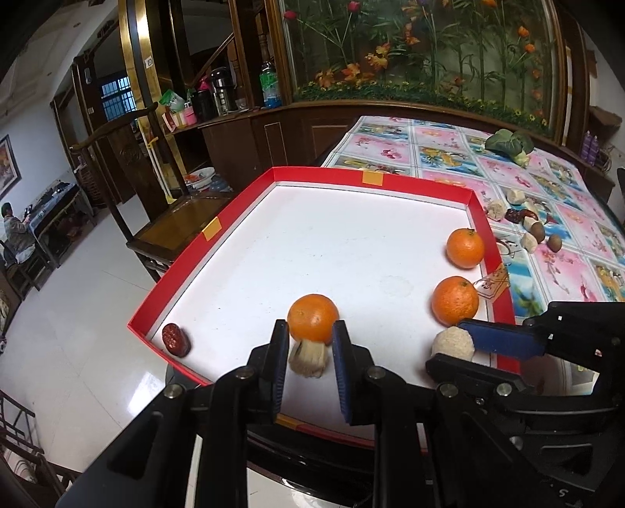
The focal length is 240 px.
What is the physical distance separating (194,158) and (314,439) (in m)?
2.224

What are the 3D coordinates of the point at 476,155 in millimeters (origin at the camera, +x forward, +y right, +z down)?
(412, 380, -249)

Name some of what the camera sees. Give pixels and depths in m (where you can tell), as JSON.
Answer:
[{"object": "greens", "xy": [510, 144]}, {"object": "pale chunk", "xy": [308, 359], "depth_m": 0.124}, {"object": "red tray", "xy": [475, 205], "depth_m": 0.214}, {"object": "date", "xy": [175, 339], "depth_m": 0.146}]

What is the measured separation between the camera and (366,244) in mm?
215

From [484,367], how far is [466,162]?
0.455m

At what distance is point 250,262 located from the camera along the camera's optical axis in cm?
21.6

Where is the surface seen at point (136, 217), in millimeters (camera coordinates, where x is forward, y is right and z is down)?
(2143, -1933, -528)

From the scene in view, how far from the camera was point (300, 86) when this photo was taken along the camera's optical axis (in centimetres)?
122.1

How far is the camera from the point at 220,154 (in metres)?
1.474

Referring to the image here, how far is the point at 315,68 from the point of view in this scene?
1115 millimetres

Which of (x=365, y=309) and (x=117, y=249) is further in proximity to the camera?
(x=117, y=249)

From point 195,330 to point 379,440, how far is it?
160 millimetres

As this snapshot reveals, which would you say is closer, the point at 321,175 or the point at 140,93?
the point at 321,175

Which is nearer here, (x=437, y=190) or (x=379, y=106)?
(x=437, y=190)

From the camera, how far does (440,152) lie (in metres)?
0.419

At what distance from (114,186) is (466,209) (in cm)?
372.3

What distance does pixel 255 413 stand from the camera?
67 millimetres

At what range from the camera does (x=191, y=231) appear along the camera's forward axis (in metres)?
0.792
